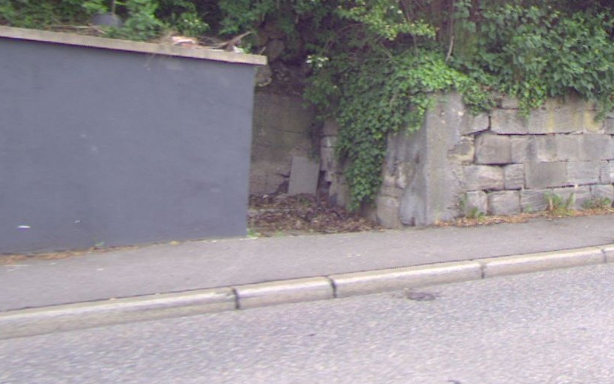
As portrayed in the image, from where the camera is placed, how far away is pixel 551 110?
863 centimetres

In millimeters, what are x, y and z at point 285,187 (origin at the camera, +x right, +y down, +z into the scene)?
(-280, -66, 10153)

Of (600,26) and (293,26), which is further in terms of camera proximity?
(293,26)

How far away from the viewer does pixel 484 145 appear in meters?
8.12

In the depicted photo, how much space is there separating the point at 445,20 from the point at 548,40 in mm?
1242

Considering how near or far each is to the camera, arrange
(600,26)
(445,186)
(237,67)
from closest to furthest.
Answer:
(237,67), (445,186), (600,26)

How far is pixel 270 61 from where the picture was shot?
10.6m

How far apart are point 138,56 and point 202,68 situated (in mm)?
597

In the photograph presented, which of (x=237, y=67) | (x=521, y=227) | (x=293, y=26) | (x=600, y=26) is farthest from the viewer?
(x=293, y=26)

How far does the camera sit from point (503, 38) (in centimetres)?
825

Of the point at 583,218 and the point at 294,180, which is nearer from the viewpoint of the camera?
the point at 583,218

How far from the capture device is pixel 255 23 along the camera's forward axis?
10093mm

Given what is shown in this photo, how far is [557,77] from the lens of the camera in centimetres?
835

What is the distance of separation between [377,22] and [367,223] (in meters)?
2.20

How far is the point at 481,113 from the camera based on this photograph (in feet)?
26.8

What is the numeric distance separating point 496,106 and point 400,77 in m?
1.17

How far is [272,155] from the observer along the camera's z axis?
403 inches

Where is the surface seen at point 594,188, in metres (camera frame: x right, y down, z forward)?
(3.54, -0.02, 8.91)

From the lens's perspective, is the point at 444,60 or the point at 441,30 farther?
the point at 441,30

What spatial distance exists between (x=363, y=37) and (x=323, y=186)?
2.29 metres

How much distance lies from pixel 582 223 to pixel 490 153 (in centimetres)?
124

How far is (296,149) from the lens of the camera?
10.3 m

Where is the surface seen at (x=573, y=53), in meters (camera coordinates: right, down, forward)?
(3.22, -1.59, 8.61)
